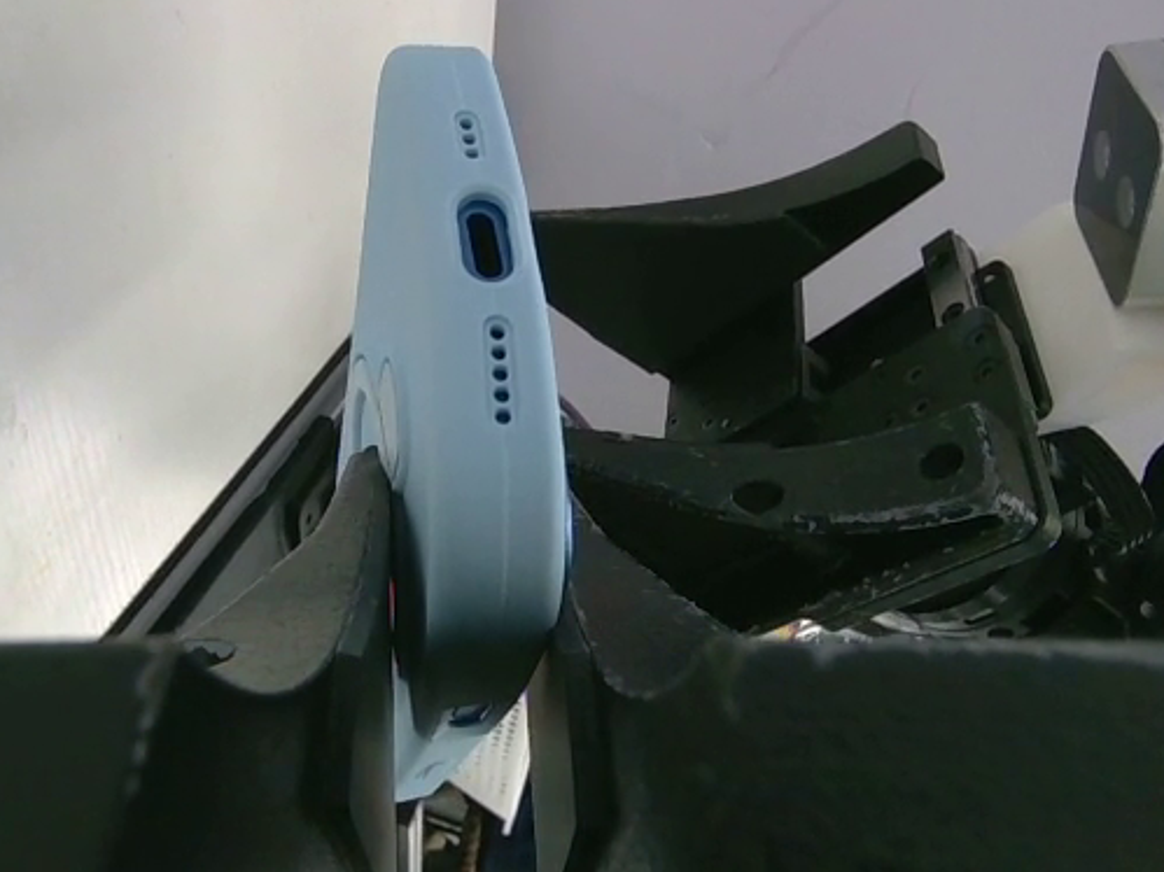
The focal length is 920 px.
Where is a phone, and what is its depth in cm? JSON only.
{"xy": [451, 388], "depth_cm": 8.8}
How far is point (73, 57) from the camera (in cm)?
26.0
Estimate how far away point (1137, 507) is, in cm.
21.0
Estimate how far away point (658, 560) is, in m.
0.185
